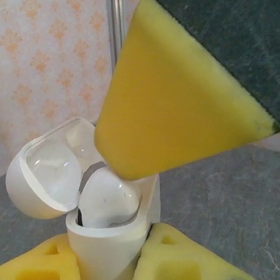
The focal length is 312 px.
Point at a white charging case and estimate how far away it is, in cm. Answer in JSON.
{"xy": [107, 253], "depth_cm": 7.3}
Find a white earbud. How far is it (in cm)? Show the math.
Position in the image: (108, 197)
Endpoints: (83, 187), (130, 221)
Apparent size = sqrt((130 - 83)**2 + (221 - 187)**2) = 58 px
Physical size ~ 1.5 cm
Distance = focal length * physical size / apparent size = 312 * 1.5 / 58 = 8.1 cm
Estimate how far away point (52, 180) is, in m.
0.082
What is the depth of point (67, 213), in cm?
8.3
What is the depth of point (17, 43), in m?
0.696
